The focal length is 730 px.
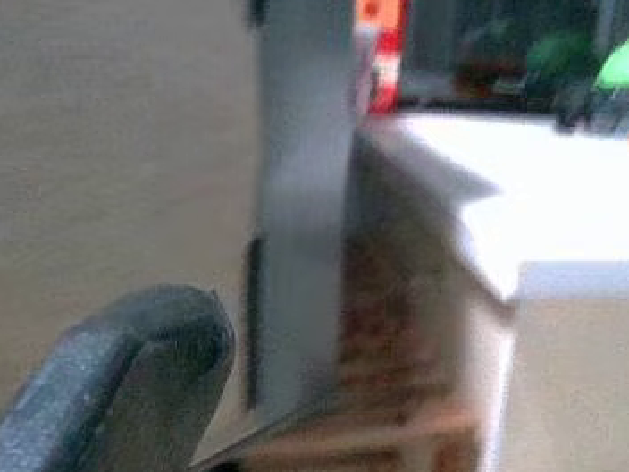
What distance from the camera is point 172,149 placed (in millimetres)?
391

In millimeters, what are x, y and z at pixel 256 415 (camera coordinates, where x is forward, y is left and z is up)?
(513, 39, -125)

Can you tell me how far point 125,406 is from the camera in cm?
7.2

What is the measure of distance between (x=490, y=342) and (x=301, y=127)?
0.756 ft

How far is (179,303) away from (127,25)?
0.962 ft

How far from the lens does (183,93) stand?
0.389 m

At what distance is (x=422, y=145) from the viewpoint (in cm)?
88.1

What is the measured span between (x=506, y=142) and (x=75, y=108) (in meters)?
0.689

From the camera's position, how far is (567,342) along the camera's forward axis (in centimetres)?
53.3

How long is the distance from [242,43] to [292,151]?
0.076 m

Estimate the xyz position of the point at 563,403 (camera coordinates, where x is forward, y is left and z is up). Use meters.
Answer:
(0.555, -0.196, -0.131)

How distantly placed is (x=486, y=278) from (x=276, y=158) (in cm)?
18.7

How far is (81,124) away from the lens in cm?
34.9

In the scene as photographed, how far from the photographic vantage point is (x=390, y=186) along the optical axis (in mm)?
821

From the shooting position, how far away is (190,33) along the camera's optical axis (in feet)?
1.263

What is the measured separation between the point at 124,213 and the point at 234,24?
0.394ft

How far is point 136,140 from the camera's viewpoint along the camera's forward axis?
37.4cm

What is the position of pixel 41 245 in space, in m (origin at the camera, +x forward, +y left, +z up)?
(0.348, 0.124, -0.005)
